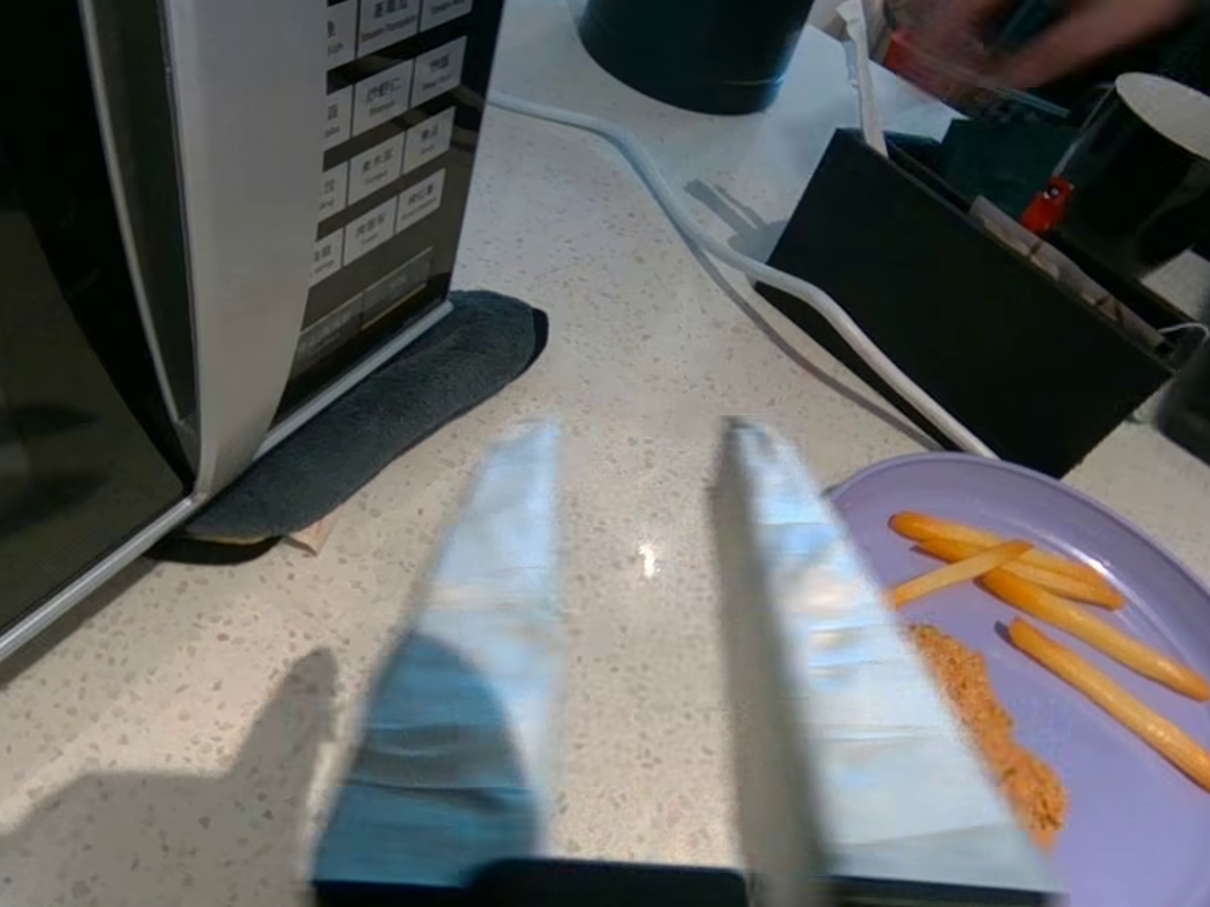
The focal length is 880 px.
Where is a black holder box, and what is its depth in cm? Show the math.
Pixel: (1022, 359)
Edge pixels: (806, 193), (1115, 426)
Apparent span = √((1115 − 806)² + (426 − 193)²) = 387 px
Actual span ≈ 16.4 cm
Depth = focal length × actual span ÷ apparent span = 880 × 16.4 ÷ 387 = 37.3 cm
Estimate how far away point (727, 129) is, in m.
0.539
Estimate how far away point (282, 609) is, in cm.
28.4
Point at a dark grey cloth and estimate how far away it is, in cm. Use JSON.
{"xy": [475, 350], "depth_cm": 34.1}
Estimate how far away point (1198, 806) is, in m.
0.312
